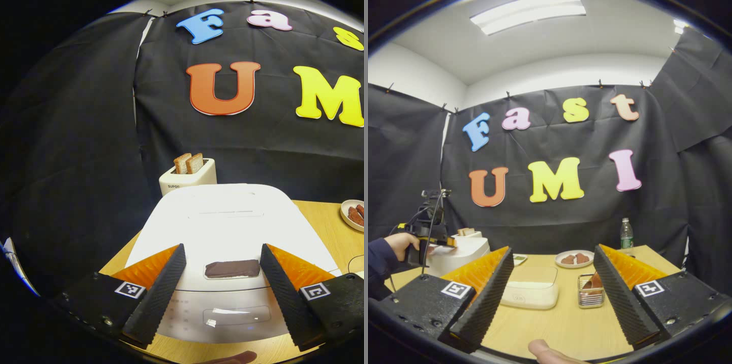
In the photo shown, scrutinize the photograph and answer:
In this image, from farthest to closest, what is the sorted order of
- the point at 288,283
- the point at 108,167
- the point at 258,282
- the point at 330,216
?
the point at 108,167 > the point at 330,216 > the point at 258,282 > the point at 288,283

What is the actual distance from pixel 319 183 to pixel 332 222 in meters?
0.236

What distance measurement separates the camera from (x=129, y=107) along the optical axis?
620mm

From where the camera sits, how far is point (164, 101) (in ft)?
1.982

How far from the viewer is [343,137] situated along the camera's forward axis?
1.153 feet

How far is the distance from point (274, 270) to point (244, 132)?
0.549 meters

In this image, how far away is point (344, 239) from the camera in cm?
22.8

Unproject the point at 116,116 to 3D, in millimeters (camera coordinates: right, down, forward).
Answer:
(-297, -303, 597)

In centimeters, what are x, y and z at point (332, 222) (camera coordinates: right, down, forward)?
(42.2, 14.1, 29.8)

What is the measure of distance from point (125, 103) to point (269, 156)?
25.65 inches

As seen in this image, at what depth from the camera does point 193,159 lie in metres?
0.442

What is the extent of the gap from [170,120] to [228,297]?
2.180ft

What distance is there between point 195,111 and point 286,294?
64.5 cm

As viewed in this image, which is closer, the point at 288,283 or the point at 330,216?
the point at 288,283

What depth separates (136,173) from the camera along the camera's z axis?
0.718 m

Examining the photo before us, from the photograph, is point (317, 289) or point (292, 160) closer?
point (317, 289)

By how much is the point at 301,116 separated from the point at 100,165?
2.631 feet

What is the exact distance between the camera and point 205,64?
19.30 inches

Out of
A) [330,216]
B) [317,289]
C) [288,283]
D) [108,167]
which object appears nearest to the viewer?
[317,289]

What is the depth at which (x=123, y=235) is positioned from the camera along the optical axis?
716 millimetres

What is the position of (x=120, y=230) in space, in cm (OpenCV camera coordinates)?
(-30.8, 24.9, 70.3)

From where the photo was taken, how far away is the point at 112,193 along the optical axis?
66.0cm

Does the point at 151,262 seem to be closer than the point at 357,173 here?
Yes
